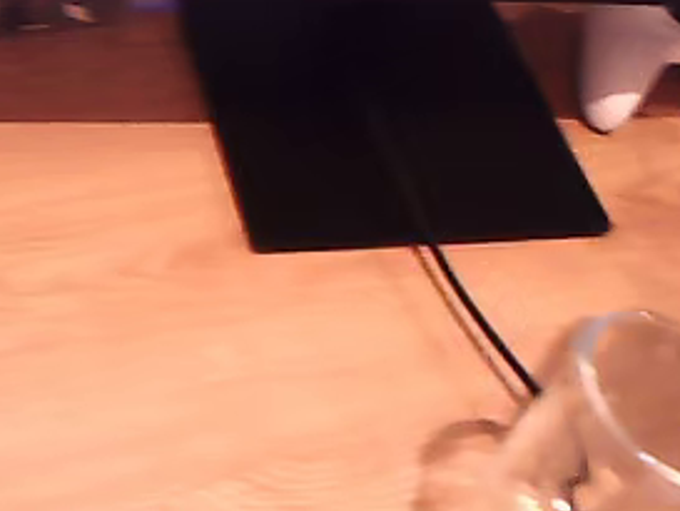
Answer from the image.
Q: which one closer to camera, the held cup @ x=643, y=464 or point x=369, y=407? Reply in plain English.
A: Of the held cup @ x=643, y=464 and point x=369, y=407, nearest the camera position is the held cup @ x=643, y=464.
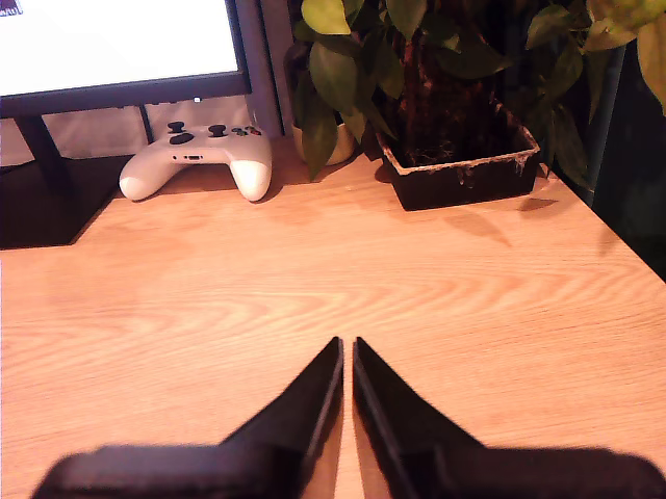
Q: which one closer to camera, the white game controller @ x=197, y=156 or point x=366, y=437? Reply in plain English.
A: Of the white game controller @ x=197, y=156 and point x=366, y=437, nearest the camera position is point x=366, y=437.
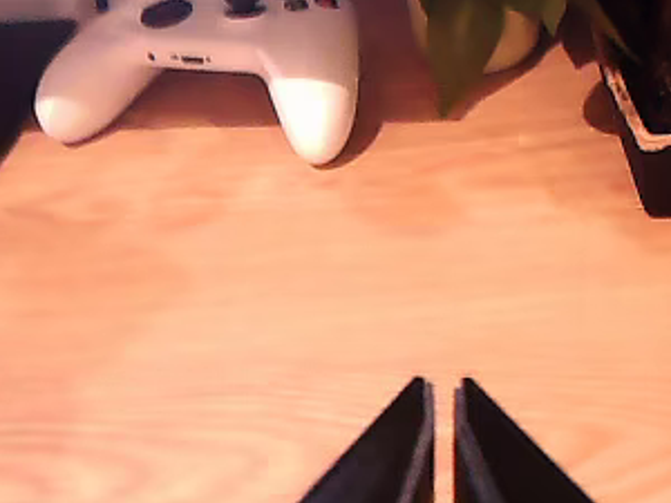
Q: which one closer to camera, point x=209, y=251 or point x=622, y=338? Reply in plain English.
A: Of point x=209, y=251 and point x=622, y=338, nearest the camera position is point x=622, y=338.
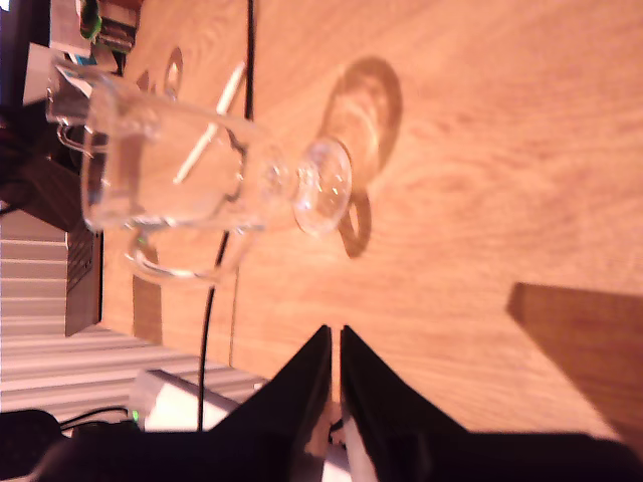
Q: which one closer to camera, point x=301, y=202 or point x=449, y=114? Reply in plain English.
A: Of point x=301, y=202 and point x=449, y=114, nearest the camera position is point x=449, y=114.
